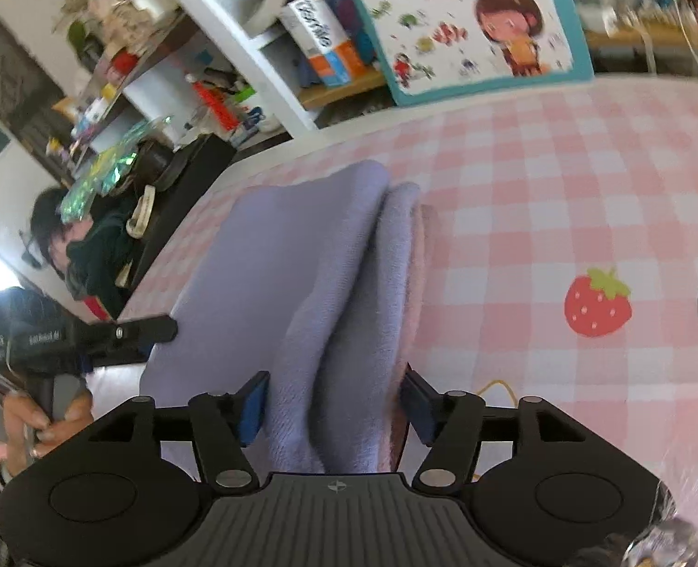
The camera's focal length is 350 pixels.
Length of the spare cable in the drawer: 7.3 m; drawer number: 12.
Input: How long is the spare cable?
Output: The spare cable is 7.3 m long.
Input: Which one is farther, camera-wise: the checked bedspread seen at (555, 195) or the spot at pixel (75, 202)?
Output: the spot at pixel (75, 202)
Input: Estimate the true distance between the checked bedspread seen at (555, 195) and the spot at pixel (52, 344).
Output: 33.6cm
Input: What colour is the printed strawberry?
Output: Red
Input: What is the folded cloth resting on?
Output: It is on a surface with a pink and white checked pattern.
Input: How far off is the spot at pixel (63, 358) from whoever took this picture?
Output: 16.7cm
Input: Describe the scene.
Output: A black gripper is at a folded purple cloth on a pink and white checked surface with a strawberry printed on it. Behind it are cluttered shelves and a teal-edged board with cartoon pictures. At the left, a person with dark hair is partly visible, along with a hand near another black device.
